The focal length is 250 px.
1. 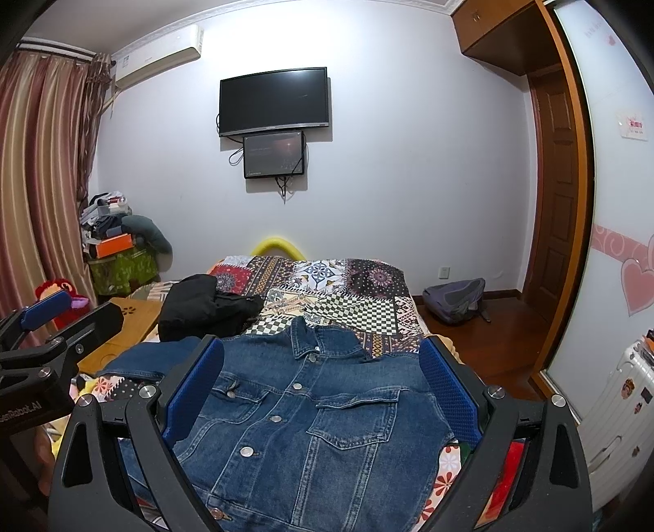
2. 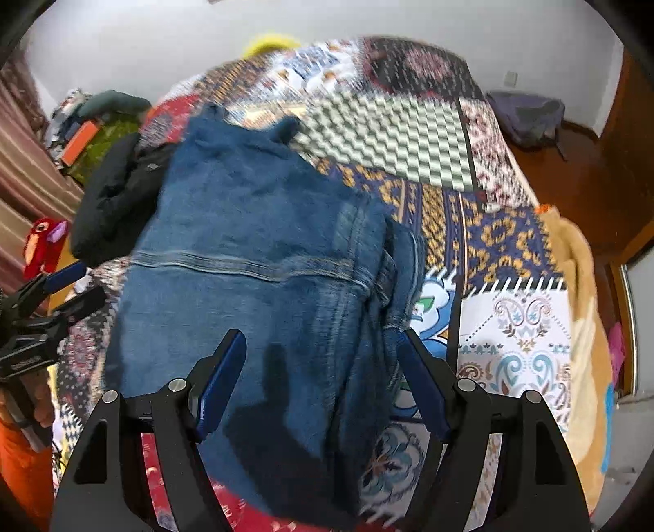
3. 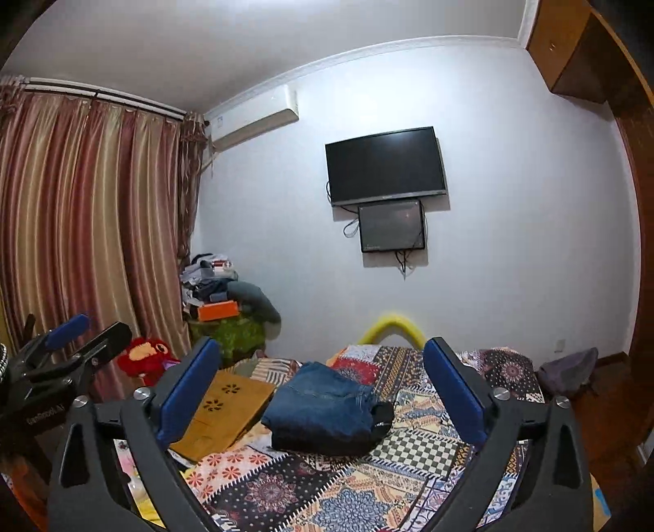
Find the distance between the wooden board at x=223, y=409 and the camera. I'd say 0.76 meters.
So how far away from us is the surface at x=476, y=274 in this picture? I'd say 1.29 meters.
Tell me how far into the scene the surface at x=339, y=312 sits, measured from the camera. Depth: 1.68 meters.
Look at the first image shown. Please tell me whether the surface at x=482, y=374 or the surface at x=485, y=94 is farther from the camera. The surface at x=485, y=94, I'd say.
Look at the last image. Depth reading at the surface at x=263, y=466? About 0.41 meters.
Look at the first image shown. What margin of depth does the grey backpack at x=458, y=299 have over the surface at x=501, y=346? By about 0.25 meters.
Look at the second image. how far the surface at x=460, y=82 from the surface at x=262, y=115 Close to 0.37 meters.
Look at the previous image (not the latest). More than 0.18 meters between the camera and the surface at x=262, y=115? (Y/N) Y
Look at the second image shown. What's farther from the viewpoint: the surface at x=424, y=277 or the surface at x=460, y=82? That would be the surface at x=460, y=82.
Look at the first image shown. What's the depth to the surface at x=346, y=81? 1.30 meters, roughly.
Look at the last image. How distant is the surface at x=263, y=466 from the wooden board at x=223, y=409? Close to 0.43 meters.
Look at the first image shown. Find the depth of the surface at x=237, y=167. Maybe 1.51 meters.
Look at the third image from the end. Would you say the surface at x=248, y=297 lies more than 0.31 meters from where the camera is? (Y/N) Y
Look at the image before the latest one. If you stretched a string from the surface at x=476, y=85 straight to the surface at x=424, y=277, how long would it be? Straight line: 0.43 meters.
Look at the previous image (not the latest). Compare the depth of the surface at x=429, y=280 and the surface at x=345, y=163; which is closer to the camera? The nearer one is the surface at x=429, y=280.
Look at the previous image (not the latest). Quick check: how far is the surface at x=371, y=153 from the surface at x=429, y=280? 0.17 meters
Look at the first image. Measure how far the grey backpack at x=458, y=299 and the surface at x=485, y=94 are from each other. About 1.58 meters, straight-line.
